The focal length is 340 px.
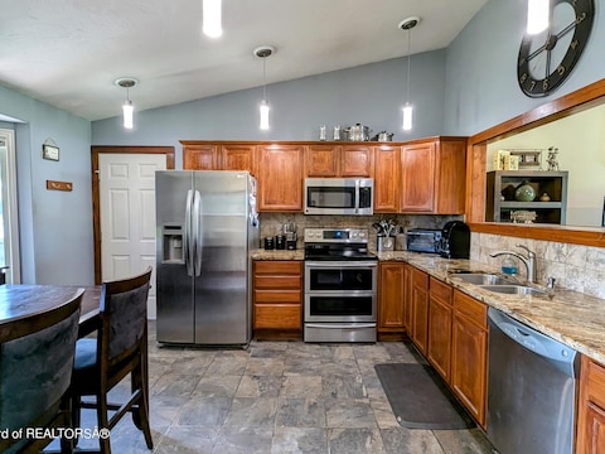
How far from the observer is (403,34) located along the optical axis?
3.47 meters

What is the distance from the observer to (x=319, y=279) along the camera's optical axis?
3.55 meters

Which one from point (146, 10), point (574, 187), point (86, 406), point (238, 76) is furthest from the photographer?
point (238, 76)

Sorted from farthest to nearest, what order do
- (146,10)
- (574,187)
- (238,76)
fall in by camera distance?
(238,76)
(574,187)
(146,10)

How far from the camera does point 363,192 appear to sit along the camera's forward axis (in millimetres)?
3817

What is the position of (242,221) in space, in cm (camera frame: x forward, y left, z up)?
(335, 60, 6)

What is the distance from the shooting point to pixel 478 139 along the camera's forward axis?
3292 mm

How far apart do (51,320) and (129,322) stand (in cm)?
62

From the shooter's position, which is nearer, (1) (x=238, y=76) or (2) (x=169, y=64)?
(2) (x=169, y=64)

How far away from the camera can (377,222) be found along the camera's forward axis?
4.18 m

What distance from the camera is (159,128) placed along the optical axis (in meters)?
4.18

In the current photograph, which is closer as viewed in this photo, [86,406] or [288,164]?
[86,406]

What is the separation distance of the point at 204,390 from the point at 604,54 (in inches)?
133

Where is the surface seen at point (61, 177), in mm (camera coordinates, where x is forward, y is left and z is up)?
(3753, 2707, 558)

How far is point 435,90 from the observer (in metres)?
4.10

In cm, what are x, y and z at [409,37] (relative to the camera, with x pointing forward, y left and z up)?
(356, -113, 201)

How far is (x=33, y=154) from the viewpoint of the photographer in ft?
11.0

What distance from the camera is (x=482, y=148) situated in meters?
3.37

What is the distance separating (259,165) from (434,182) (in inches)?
77.3

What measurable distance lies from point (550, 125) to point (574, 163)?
14.4 inches

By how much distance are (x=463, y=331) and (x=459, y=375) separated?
32 centimetres

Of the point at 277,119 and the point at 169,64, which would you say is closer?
the point at 169,64

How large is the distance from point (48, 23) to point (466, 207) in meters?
3.84
